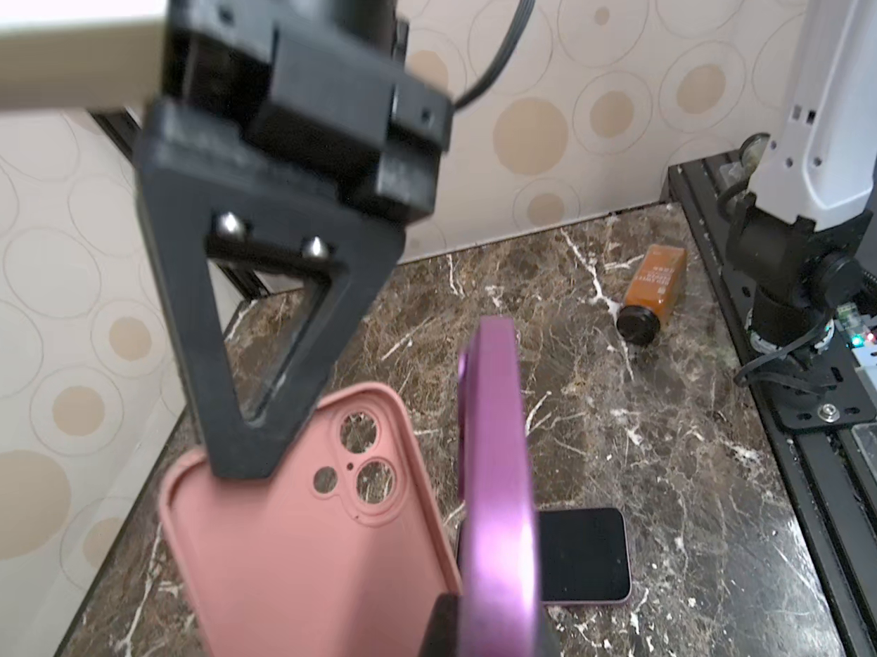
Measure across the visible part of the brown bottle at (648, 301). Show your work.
True size ~ 11.1 cm
Endpoints: (631, 343), (672, 247)
Apparent size = sqrt((672 - 631)**2 + (343 - 247)**2) = 104 px
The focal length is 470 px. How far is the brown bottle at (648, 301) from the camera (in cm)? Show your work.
Depth = focal length * true size / apparent size = 470 * 11.1 / 104 = 50.2 cm
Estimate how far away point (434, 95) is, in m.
0.121
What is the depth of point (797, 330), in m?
0.405
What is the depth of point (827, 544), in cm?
34.7
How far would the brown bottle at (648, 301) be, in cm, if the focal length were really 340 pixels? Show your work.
Depth = focal length * true size / apparent size = 340 * 11.1 / 104 = 36.3 cm
